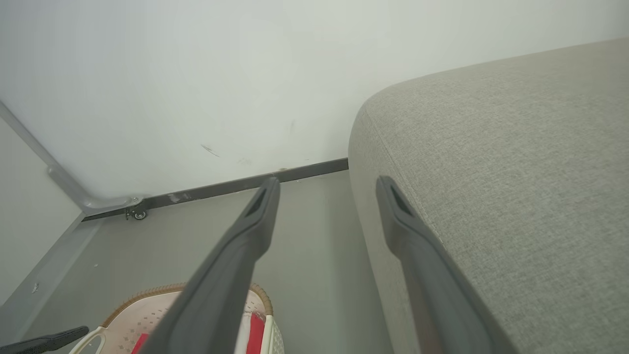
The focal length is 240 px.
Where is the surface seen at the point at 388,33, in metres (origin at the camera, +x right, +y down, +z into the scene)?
(0.182, -0.343, 0.585)

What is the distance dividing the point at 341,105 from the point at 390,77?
149 millimetres

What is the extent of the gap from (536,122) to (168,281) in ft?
2.566

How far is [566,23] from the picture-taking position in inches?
22.75

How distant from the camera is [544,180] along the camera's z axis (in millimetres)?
177

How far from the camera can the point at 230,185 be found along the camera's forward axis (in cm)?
85.2

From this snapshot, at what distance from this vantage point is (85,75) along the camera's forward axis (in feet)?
1.984

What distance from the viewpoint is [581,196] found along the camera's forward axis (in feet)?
0.522

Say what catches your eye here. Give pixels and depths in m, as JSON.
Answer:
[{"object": "seat", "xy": [515, 172], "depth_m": 0.191}, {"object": "white wall", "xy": [197, 74], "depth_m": 0.621}]

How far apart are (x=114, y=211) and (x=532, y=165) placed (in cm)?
111.7

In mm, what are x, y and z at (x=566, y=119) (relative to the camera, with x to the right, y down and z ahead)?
(232, -51, 215)

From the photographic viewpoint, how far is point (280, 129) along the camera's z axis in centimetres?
73.5

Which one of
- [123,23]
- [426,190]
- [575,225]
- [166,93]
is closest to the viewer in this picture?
[575,225]

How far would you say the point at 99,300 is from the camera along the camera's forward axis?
62.9 cm

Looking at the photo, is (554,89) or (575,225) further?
(554,89)

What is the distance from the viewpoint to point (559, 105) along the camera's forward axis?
0.232 metres

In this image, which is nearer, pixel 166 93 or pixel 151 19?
pixel 151 19

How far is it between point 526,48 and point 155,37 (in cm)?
92.6
